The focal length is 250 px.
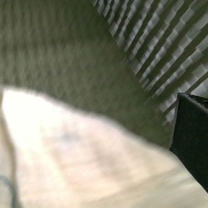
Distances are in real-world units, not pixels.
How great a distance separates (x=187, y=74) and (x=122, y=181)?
102mm

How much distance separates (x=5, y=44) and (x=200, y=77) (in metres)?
0.175

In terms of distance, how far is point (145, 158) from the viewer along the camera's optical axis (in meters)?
0.212

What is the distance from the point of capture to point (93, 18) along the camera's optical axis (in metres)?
0.275

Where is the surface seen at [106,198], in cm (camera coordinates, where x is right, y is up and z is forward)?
(0.1, -6.7, 18.3)

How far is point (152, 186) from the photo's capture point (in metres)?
0.201

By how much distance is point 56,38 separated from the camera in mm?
248

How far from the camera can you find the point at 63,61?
0.777 ft

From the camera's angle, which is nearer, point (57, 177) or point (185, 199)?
point (57, 177)

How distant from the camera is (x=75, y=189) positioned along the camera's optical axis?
178 millimetres

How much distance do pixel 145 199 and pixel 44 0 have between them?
22.4 centimetres

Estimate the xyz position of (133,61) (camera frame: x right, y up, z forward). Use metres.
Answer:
(0.028, 0.043, 0.258)

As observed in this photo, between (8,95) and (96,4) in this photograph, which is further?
(96,4)

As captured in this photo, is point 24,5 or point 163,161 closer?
point 163,161

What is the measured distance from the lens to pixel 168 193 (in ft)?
0.664

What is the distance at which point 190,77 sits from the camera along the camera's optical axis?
8.71 inches

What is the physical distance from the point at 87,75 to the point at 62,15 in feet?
0.271
